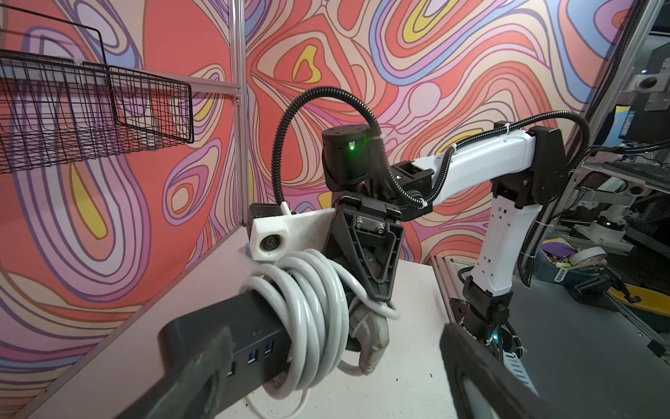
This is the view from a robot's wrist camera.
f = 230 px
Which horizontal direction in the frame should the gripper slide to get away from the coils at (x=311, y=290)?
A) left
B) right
B
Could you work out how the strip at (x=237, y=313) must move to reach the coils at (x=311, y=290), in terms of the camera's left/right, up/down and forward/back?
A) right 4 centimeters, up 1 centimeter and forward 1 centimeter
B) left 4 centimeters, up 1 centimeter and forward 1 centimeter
A
